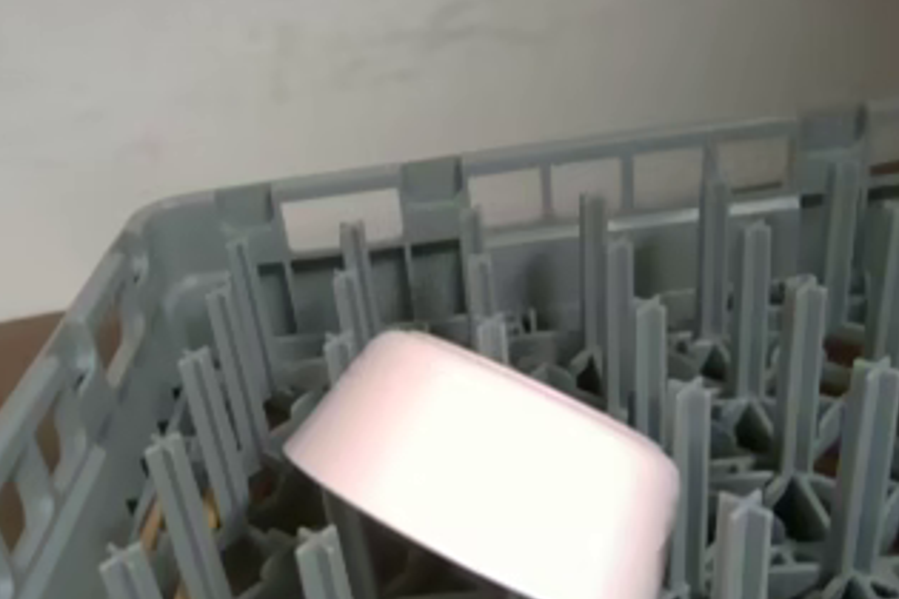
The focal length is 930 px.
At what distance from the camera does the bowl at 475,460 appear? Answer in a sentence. In camera coordinates, the bowl at 475,460 has a depth of 240 millimetres.
